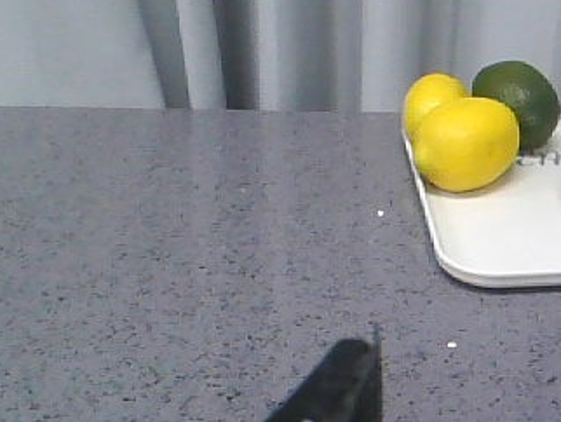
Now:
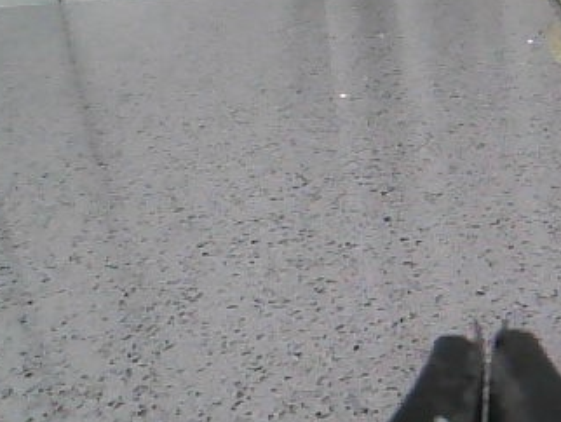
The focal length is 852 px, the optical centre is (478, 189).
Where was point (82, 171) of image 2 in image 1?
out of view
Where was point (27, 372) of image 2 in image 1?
out of view
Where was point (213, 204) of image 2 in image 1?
[69, 399]
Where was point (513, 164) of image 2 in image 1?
hidden
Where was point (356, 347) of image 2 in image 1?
out of view
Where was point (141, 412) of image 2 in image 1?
out of view
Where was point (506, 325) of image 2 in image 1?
out of view
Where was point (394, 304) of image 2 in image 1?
out of view
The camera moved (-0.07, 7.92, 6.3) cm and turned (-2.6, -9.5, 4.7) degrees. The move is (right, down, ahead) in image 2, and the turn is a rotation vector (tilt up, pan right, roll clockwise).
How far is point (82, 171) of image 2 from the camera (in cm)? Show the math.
In image 1: out of view, so can't triangulate
Depth ≈ 38.2 cm
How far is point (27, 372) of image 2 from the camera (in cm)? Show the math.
In image 1: out of view, so can't triangulate
Depth ≈ 25.1 cm
